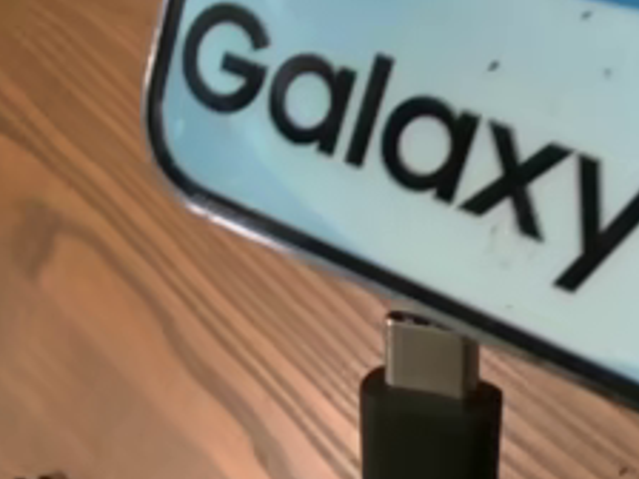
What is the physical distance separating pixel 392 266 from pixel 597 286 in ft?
0.052

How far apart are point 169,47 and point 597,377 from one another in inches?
1.74

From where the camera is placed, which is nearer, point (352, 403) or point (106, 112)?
point (352, 403)

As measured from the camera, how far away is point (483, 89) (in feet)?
0.217

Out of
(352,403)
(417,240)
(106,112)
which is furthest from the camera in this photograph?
(106,112)

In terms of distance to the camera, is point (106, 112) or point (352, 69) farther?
point (106, 112)

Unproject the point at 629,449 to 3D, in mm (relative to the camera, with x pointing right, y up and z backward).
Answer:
(96, -65, -273)

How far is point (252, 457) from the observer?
39.3cm

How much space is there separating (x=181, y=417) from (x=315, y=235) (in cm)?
37.1

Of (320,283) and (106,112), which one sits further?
(106,112)

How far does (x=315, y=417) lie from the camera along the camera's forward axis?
369mm

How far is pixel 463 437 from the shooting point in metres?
0.084

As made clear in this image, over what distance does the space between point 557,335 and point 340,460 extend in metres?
0.304

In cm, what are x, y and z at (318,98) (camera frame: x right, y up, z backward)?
(0.0, 1.1, -7.3)

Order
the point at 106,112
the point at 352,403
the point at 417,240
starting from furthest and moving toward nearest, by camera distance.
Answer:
1. the point at 106,112
2. the point at 352,403
3. the point at 417,240

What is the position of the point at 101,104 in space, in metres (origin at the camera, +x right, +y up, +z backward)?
(-0.110, 0.069, -0.499)

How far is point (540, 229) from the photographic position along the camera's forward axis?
0.211 feet

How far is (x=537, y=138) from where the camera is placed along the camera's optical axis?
6.4 cm

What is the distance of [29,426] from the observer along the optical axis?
523mm

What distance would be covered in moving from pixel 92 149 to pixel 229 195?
44.0cm

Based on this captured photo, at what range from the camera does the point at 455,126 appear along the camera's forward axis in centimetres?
6.7

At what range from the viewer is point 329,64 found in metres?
0.072

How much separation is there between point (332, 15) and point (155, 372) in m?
0.391
